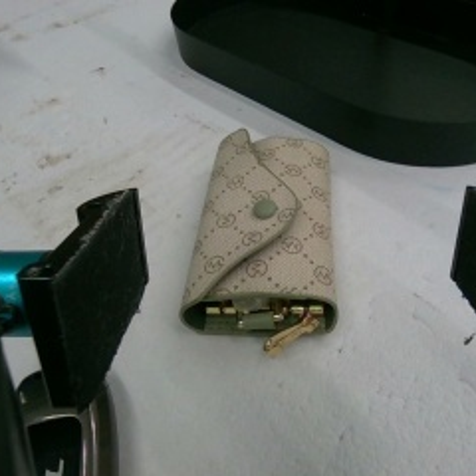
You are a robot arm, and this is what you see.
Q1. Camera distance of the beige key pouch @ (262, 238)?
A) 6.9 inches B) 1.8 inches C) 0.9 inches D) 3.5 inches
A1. A

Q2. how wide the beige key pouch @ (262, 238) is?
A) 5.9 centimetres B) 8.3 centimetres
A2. A

